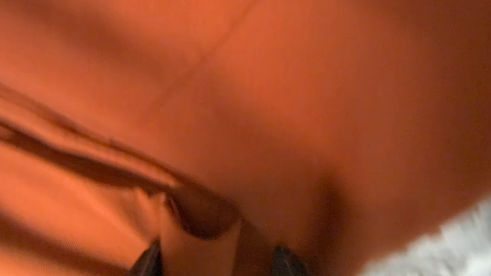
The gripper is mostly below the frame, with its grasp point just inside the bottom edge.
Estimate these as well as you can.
from the fingertips, is the skirt at column 223, row 9 under 54 mm away
Answer yes or no.
No.

